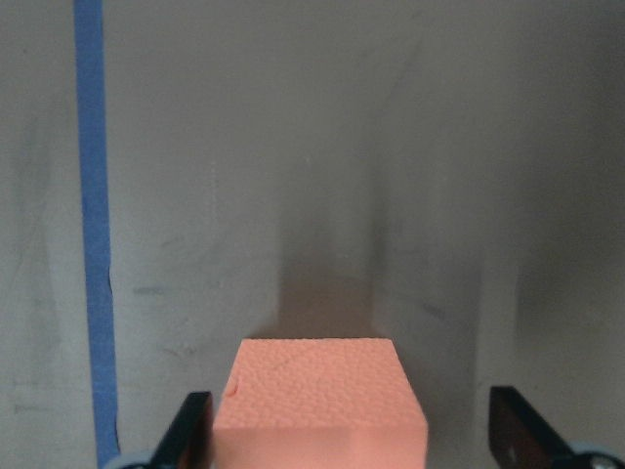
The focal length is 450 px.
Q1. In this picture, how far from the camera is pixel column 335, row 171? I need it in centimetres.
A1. 16.9 centimetres

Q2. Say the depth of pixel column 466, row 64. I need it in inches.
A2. 6.4 inches

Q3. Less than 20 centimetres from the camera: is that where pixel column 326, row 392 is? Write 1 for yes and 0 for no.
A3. 1

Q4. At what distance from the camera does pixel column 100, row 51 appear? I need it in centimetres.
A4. 16.0 centimetres

